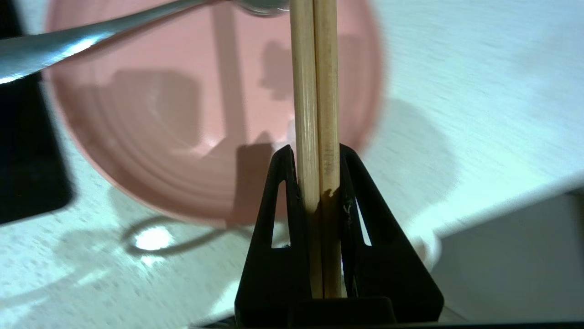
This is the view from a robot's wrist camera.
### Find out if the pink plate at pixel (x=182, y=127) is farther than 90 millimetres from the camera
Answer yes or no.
Yes

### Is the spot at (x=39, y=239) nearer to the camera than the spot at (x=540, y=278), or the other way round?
The spot at (x=39, y=239)

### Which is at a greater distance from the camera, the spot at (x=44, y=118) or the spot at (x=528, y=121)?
The spot at (x=528, y=121)

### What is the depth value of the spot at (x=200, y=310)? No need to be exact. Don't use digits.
Two hundred ten millimetres

